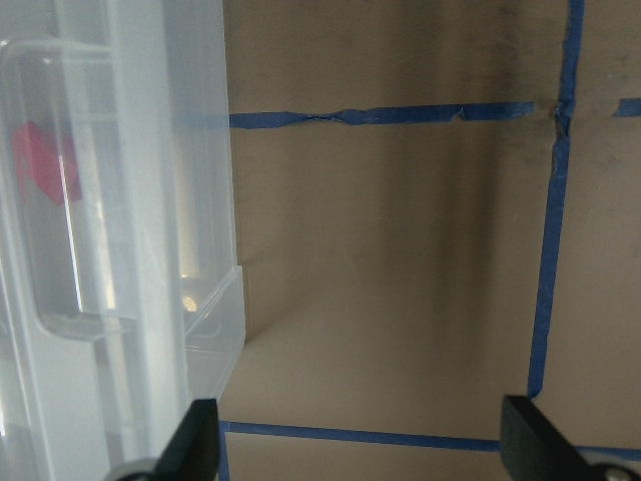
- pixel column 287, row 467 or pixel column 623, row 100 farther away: pixel column 287, row 467
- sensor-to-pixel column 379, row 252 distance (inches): 12.4
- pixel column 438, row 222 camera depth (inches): 11.9
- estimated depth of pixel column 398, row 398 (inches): 13.6
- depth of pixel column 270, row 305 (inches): 13.3
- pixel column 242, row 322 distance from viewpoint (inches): 13.5
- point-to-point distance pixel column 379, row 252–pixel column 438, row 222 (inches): 1.7
